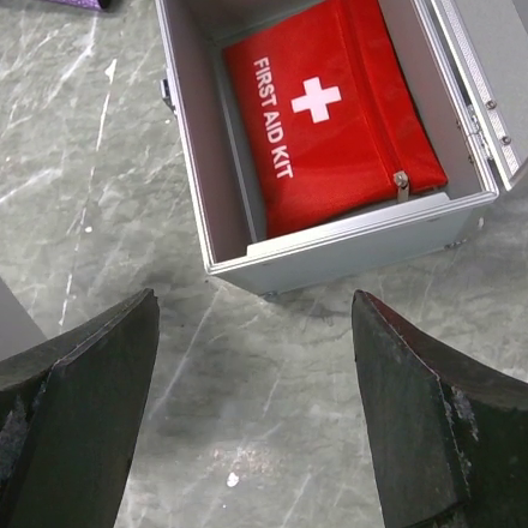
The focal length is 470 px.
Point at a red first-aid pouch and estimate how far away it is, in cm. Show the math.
Position in the image: (331, 124)
Endpoints: (248, 132), (405, 84)
Size in pixels = √((405 - 248)² + (132 - 84)²) = 164 px
Physical size ≈ 12.4 cm
Depth = focal length · physical size / size in pixels = 470 · 12.4 / 164 = 35.5 cm
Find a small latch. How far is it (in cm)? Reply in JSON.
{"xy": [401, 179], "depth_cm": 32.1}
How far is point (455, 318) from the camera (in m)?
0.337
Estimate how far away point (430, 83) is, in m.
0.292
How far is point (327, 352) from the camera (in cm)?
35.3
